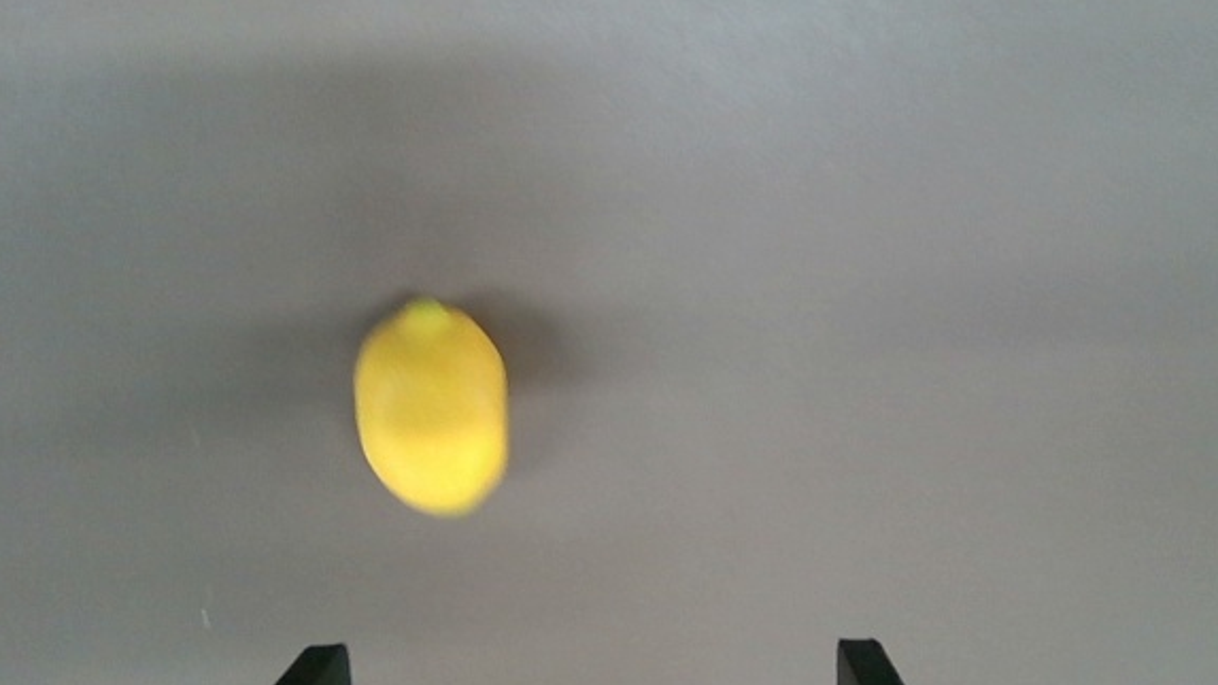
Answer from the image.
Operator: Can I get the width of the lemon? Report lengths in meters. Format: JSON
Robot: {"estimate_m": 0.057}
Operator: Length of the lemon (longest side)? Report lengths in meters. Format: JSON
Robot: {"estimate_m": 0.089}
